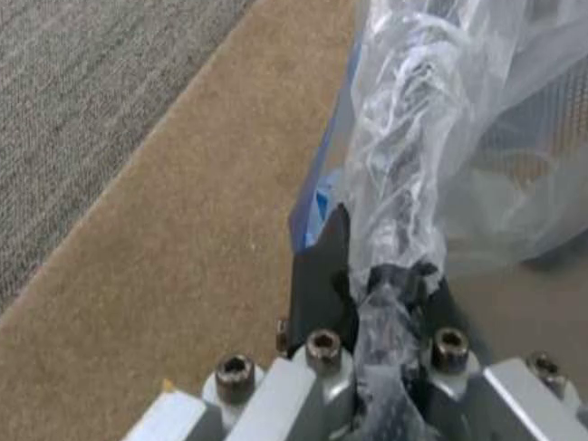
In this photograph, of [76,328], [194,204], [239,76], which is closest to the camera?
[76,328]

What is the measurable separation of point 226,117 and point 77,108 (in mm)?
159

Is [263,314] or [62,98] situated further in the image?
[62,98]

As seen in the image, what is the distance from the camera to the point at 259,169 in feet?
1.611

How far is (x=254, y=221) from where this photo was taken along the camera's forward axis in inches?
18.14

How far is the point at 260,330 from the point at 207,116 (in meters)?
0.207

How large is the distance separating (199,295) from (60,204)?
153 millimetres

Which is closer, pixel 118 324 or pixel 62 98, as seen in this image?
pixel 118 324

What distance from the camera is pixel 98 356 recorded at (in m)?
0.375

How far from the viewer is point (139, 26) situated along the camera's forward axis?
1.849ft

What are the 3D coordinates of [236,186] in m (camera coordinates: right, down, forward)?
(-0.059, -0.026, 0.476)

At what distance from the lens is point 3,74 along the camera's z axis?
495 mm

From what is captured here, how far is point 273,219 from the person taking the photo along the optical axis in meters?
0.466

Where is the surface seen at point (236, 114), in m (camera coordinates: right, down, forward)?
(-0.066, -0.092, 0.522)

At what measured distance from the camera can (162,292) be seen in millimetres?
409

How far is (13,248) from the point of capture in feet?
1.338

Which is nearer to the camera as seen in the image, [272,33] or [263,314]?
[263,314]

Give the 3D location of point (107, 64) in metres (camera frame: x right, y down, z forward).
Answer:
(-0.216, -0.135, 0.527)

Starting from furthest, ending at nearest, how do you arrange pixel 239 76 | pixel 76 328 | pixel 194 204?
pixel 239 76 → pixel 194 204 → pixel 76 328

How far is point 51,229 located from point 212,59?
24.3 centimetres

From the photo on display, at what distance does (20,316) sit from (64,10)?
310 millimetres

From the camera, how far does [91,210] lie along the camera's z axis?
43.6cm

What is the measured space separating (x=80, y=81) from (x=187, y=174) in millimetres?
155
